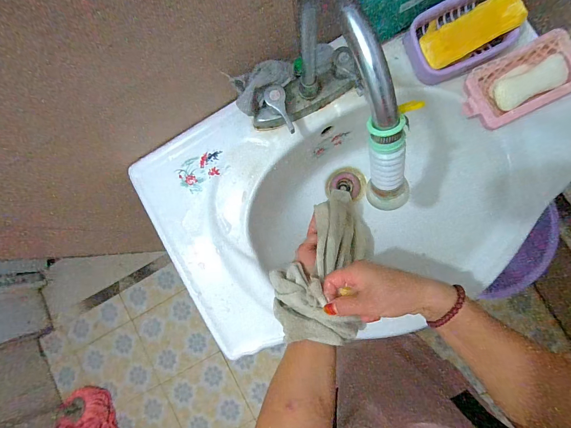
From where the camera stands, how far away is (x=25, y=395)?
1065mm

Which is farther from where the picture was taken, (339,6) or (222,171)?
(222,171)

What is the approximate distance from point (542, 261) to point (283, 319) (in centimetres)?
74.8

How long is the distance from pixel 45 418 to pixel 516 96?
1.726m

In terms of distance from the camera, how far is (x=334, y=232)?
0.415m

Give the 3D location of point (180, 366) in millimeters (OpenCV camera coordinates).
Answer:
(-437, 637, 1189)

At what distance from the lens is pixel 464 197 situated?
1.461 feet

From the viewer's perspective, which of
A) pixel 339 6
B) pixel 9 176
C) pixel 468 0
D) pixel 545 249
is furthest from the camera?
pixel 9 176

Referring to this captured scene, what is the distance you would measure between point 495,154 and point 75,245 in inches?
58.40

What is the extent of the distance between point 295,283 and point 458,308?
7.28 inches

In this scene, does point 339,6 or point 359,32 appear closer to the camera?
point 359,32

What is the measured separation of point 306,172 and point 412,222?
0.203 meters

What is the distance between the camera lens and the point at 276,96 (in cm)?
37.2

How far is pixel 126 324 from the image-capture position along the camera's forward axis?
1186 millimetres

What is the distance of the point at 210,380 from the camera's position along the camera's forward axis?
1.145 meters

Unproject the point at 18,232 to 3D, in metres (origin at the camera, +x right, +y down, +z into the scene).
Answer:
(-0.973, 0.069, 1.039)

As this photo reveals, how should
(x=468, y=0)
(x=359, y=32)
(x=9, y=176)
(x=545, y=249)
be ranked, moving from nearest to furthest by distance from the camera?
1. (x=359, y=32)
2. (x=468, y=0)
3. (x=545, y=249)
4. (x=9, y=176)

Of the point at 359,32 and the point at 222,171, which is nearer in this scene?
the point at 359,32

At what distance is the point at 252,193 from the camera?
0.426 m

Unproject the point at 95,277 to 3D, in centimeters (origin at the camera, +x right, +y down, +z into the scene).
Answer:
(-81.2, 27.0, 121.6)

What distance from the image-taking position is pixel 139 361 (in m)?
1.174

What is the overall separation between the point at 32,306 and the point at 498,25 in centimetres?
158.6

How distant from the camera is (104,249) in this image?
1.353 m
